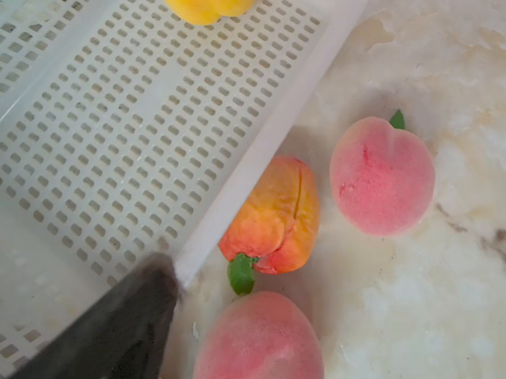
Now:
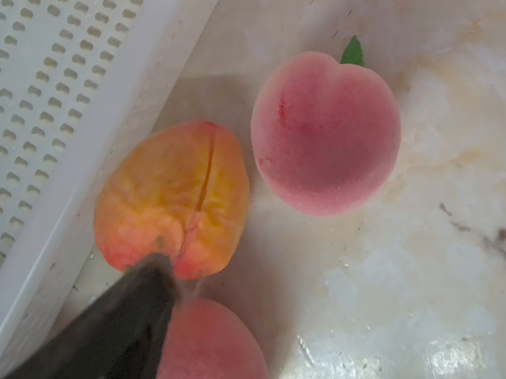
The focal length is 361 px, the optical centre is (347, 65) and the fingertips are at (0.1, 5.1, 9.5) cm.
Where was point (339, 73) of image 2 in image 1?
[397, 134]
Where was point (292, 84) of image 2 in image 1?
[370, 137]
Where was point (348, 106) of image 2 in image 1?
[407, 157]
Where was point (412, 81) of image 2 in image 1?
[438, 148]
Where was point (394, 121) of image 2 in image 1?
[432, 172]
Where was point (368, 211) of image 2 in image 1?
[400, 244]
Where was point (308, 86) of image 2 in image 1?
[381, 140]
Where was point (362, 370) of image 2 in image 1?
[387, 374]
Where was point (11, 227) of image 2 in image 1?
[126, 221]
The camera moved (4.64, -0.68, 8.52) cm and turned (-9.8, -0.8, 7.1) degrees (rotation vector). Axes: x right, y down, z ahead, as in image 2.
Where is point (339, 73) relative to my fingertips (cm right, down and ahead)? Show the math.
Same point in image 1: (397, 134)
Lens distortion: small
Without the rotation = (397, 134) rotated by (9.8, 0.8, -7.1) degrees = (406, 65)
Disparity in x = 406 − 339 = 67 px
Pixels from centre = 406 − 347 = 59 px
Depth = (focal length × move right − pixels from centre × move ahead) / disparity = (361 × 4.64 − 59 × 8.52) / 67 = (1675.04 − 502.68) / 67 = 1172.36 / 67 = 17.5 cm
Right of the camera = (x − centre x) × depth / focal length = (339 − 347) × 17.5 / 361 = -0.4 cm
Down from the camera = (y − centre y) × depth / focal length = (73 − 65) × 17.5 / 361 = 0.4 cm
Offset = (right, down, depth) − fingertips = (-0.4, 0.4, 17.5) − (0.1, 5.1, 9.5) = (-0.5, -4.7, 8.0) cm
Is that point where the fingertips would close? no
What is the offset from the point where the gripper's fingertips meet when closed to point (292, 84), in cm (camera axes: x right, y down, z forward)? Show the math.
Same point in image 1: (370, 137)
Lens distortion: small
Without the rotation = (370, 137) rotated by (9.8, 0.8, -7.1) degrees = (379, 71)
Disparity in x = 379 − 292 = 87 px
Pixels from centre = 379 − 347 = 32 px
Depth = (focal length × move right − pixels from centre × move ahead) / disparity = (361 × 4.64 − 32 × 8.52) / 87 = (1675.04 − 272.64) / 87 = 1402.4 / 87 = 16.1 cm
Right of the camera = (x − centre x) × depth / focal length = (292 − 347) × 16.1 / 361 = -2.5 cm
Down from the camera = (y − centre y) × depth / focal length = (84 − 65) × 16.1 / 361 = 0.8 cm
Offset = (right, down, depth) − fingertips = (-2.5, 0.8, 16.1) − (0.1, 5.1, 9.5) = (-2.6, -4.3, 6.6) cm
Is that point where the fingertips would close? no
